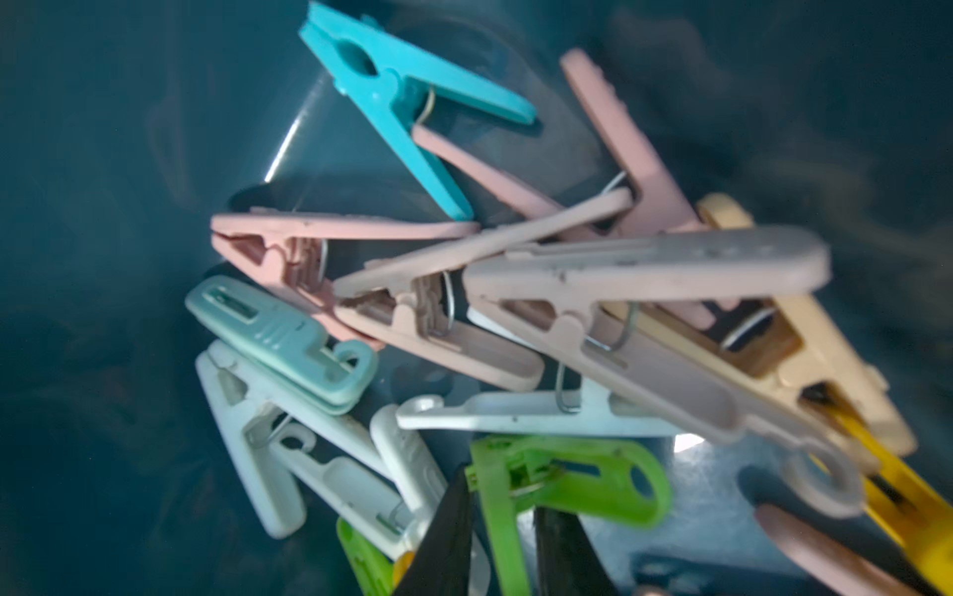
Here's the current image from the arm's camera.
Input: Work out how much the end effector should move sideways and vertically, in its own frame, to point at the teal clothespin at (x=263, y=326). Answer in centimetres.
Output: 6.1 left / 4.2 up
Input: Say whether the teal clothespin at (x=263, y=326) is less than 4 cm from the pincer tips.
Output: no
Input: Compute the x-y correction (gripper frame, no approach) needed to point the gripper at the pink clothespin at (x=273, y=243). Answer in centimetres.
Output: 5.7 left / 6.0 up
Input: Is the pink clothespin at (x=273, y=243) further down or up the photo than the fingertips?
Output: up
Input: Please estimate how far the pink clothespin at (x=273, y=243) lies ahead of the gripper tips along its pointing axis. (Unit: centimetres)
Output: 1.8
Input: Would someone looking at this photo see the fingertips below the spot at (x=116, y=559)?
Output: no
